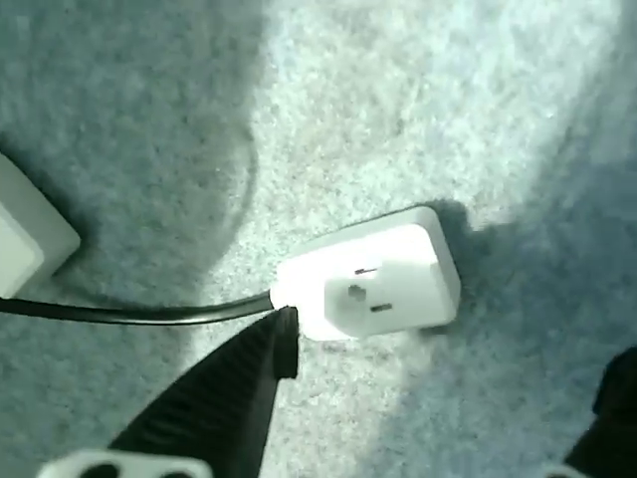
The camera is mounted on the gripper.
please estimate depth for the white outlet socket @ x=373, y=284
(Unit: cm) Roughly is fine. 13 centimeters.
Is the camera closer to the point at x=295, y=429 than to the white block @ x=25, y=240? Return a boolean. False
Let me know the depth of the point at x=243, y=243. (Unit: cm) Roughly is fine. 15 centimeters.
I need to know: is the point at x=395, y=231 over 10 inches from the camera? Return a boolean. False
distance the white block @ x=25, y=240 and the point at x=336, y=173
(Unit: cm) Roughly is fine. 10 centimeters.
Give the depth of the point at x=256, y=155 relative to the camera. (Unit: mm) 143 millimeters.
